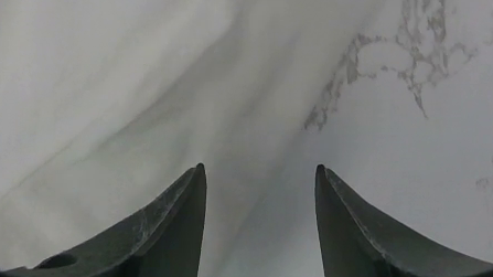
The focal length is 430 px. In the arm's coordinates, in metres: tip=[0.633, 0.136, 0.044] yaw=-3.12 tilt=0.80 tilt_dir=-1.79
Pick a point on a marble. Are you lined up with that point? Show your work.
Marble: at (467, 112)
Going straight down, the gripper lands at: (248, 168)
Offset right in the picture ≈ 0.094 m
Offset up in the picture ≈ 0.019 m
Picture right, in the arm's axes = (cos(yaw), sin(yaw)) = (cos(-3.12), sin(-3.12)) = (-1.000, -0.022)
Picture up, in the arm's axes = (-sin(yaw), cos(yaw)) = (0.022, -1.000)
Move = offset right · picture right + offset up · picture up = 0.094 · (-1.000, -0.022) + 0.019 · (0.022, -1.000) = (-0.094, -0.021) m
Target = tip + move = (0.633, 0.136) + (-0.094, -0.021) = (0.539, 0.115) m
Length of the move = √((-0.094)² + (-0.021)²) = 0.096 m
Lined up (within 0.02 m)? 0.096 ≥ 0.02, so no
